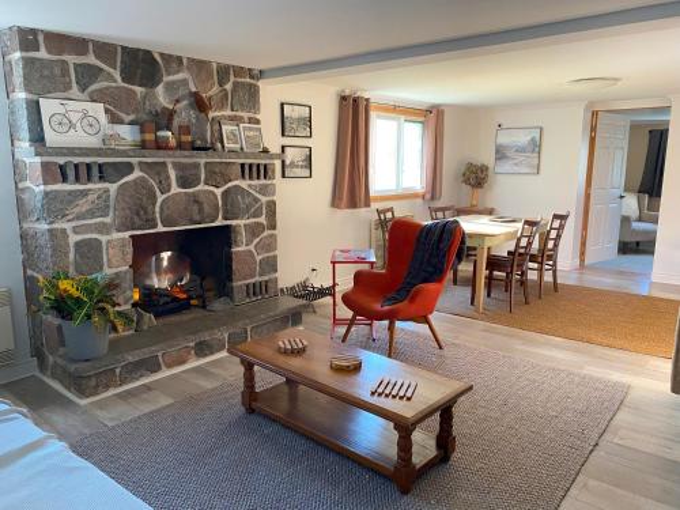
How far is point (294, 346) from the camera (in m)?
2.677
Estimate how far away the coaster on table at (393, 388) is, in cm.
223.2
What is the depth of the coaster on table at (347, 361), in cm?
247.1
